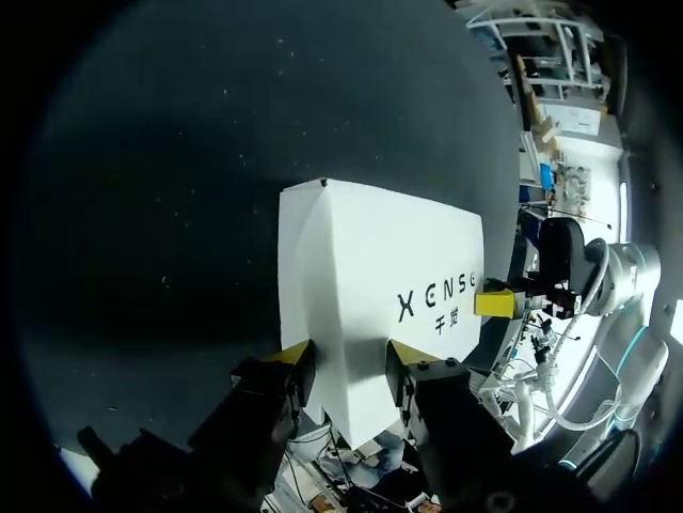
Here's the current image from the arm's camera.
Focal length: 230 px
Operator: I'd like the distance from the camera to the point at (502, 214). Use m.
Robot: 0.395 meters
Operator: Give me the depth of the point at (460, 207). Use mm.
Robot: 253 millimeters
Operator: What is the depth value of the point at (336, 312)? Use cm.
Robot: 9.5 centimeters
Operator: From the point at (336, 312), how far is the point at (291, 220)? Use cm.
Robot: 4.9 centimeters
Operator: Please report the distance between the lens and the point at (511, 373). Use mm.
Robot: 2406 millimeters
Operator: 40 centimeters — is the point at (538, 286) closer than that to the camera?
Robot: yep
